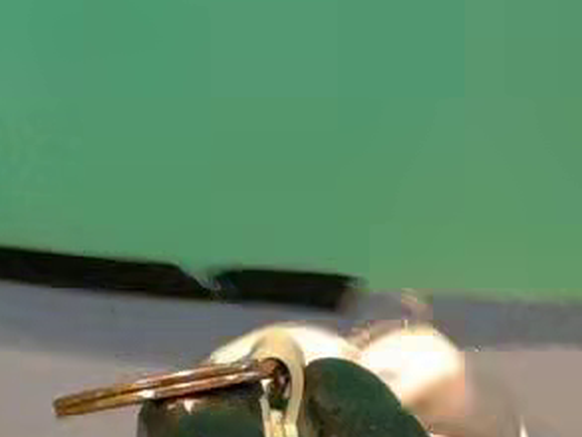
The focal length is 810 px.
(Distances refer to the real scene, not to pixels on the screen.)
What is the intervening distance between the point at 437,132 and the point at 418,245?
0.140 ft

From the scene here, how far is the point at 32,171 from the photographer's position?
0.918ft

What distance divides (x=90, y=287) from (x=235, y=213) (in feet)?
0.237

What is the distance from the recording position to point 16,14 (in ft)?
0.831

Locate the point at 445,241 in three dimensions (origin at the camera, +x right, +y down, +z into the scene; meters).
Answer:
(0.053, 0.009, 0.284)

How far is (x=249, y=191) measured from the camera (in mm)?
278

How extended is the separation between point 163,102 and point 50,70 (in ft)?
0.126

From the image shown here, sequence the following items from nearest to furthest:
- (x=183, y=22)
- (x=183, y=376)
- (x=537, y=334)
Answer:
(x=183, y=376), (x=183, y=22), (x=537, y=334)

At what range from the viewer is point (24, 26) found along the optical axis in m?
0.255

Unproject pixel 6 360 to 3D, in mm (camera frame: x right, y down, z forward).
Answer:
(-125, 62, 337)

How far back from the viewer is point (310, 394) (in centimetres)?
8.4

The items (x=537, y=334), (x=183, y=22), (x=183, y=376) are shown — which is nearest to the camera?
(x=183, y=376)

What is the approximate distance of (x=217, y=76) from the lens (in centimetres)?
25.9

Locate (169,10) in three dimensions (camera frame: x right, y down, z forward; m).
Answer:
(-0.038, -0.063, 0.250)

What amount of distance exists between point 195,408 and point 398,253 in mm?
213

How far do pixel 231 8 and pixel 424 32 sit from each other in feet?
0.189

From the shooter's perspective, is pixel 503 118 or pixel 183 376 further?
pixel 503 118

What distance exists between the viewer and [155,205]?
28.3cm

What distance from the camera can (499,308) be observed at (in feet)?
0.989

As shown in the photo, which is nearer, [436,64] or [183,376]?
[183,376]

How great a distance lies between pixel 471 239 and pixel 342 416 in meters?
0.214

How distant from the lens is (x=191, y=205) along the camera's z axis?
283 mm

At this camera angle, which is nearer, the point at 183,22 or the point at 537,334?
the point at 183,22
